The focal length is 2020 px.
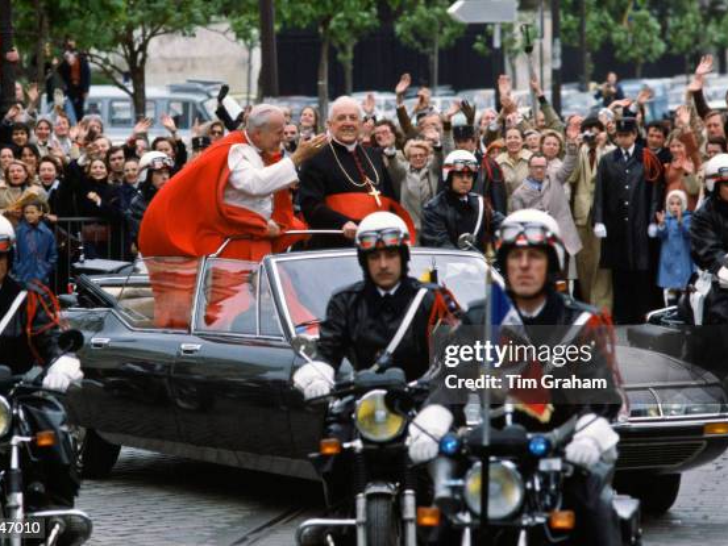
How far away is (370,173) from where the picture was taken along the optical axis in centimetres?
1355

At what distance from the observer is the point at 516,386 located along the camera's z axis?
23.5 ft

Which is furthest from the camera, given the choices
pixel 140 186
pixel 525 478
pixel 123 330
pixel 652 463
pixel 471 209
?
pixel 140 186

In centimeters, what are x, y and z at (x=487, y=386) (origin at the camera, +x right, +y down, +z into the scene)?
(41, 38, 669)

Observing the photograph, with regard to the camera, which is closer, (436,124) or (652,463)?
(652,463)

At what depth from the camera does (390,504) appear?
7.87 meters

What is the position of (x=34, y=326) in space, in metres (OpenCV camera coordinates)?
(-1.44, 0.24, 8.83)

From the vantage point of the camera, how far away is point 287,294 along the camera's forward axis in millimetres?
10655

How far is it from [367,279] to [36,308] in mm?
1501

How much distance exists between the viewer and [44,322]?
8.85 meters

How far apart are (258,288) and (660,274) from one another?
8.75 metres

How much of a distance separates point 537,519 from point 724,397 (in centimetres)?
395

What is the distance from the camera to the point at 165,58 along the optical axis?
74786 mm

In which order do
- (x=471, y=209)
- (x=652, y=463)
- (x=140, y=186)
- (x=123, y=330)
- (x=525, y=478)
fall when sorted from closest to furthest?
(x=525, y=478)
(x=652, y=463)
(x=123, y=330)
(x=471, y=209)
(x=140, y=186)

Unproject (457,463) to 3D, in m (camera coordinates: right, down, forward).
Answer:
(0.32, 0.65, 6.87)

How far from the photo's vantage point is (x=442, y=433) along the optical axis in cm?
695

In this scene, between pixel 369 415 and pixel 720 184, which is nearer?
pixel 369 415

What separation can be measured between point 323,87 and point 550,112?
22123 millimetres

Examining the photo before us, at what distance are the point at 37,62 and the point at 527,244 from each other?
63.2 ft

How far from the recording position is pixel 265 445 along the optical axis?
33.9 feet

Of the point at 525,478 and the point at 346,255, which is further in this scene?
the point at 346,255

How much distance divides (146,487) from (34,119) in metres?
11.2

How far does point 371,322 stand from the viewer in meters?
8.52
